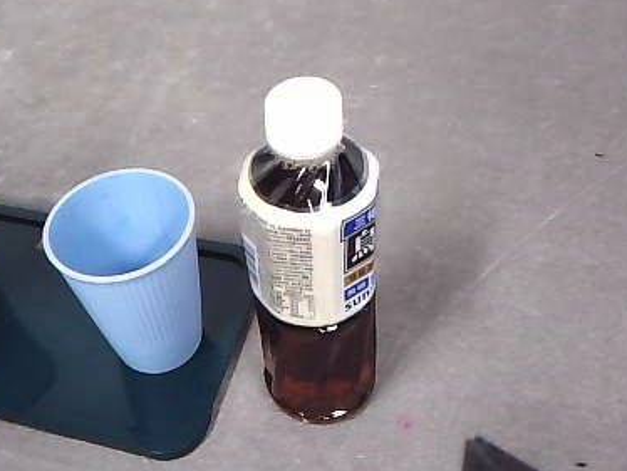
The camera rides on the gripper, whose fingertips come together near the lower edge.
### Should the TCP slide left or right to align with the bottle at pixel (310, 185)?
right

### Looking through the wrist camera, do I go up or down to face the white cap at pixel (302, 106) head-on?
up

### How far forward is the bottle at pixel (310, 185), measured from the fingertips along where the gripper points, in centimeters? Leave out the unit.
19.4

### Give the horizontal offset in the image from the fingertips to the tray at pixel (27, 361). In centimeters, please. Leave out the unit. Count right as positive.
-11.4

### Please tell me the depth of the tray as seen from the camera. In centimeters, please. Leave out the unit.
48.1

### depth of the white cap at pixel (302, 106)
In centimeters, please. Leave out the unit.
29.1

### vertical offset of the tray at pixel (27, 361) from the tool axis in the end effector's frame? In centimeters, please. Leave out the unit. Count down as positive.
14.8

